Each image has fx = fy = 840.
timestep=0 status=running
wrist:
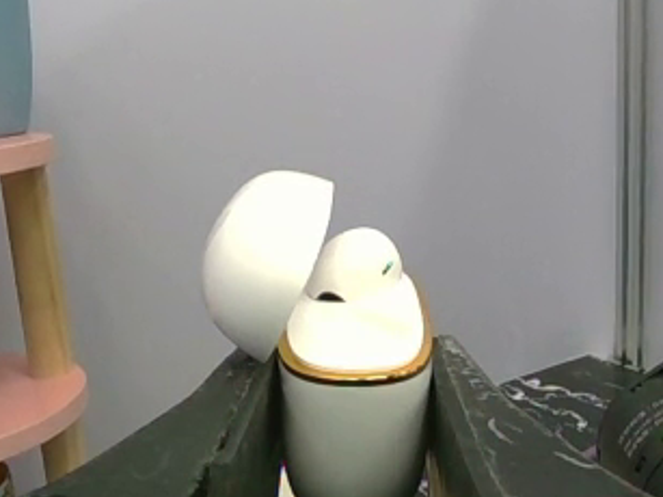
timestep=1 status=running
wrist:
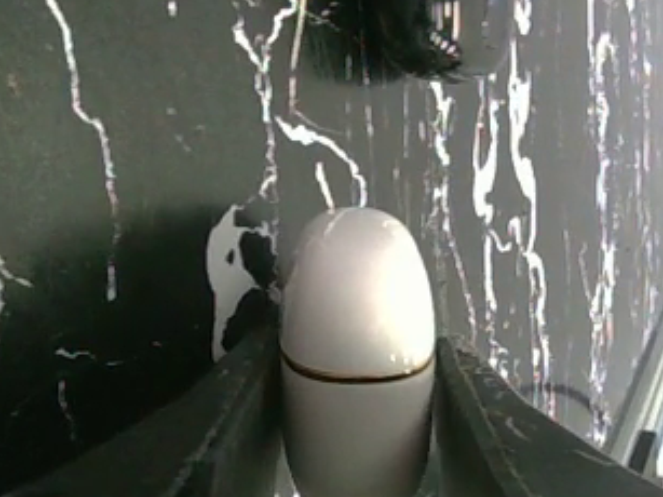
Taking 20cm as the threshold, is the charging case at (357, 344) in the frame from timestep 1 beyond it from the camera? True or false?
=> False
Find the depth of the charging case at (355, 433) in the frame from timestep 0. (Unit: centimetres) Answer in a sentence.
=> Relative to the camera, the charging case at (355, 433) in the frame from timestep 0 sits at a depth of 11.4cm.
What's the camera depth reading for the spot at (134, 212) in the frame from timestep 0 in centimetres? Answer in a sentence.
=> The depth at the spot at (134, 212) in the frame from timestep 0 is 75.2cm.
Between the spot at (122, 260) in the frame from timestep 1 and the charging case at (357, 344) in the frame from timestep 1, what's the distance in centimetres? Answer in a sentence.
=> In the real scene, the spot at (122, 260) in the frame from timestep 1 and the charging case at (357, 344) in the frame from timestep 1 are separated by 3.6cm, point to point.
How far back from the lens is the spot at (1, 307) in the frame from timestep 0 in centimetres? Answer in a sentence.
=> Relative to the camera, the spot at (1, 307) in the frame from timestep 0 sits at a depth of 70.8cm.
